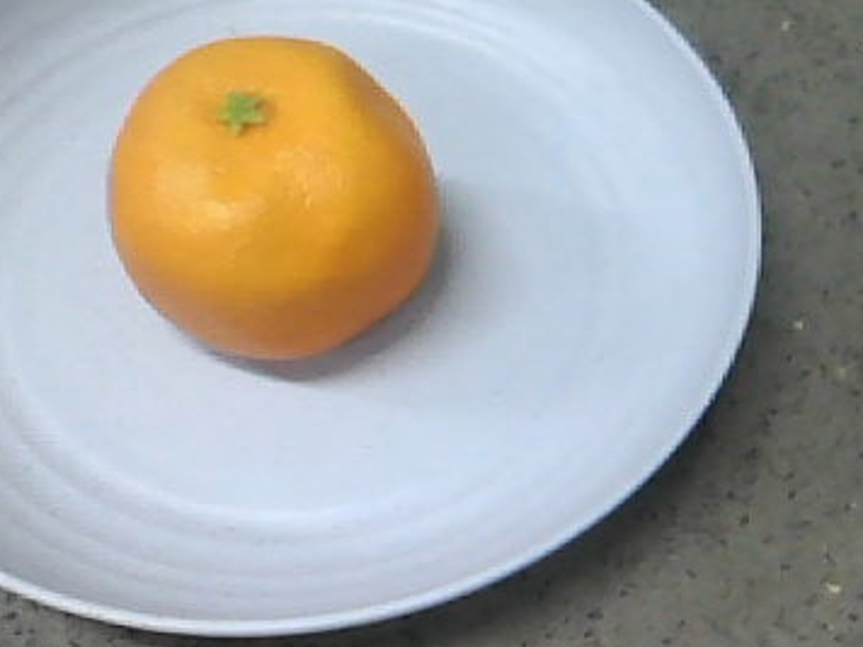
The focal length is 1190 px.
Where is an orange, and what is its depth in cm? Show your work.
Position in the image: (270, 192)
Edges: (152, 79), (387, 314)
Apparent size = √((387 - 152)² + (314 - 79)²) = 332 px
Physical size ≈ 7.2 cm
Distance = focal length × physical size / apparent size = 1190 × 7.2 / 332 = 25.8 cm
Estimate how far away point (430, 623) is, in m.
0.266
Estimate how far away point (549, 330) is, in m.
0.302
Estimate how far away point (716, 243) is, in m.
0.293
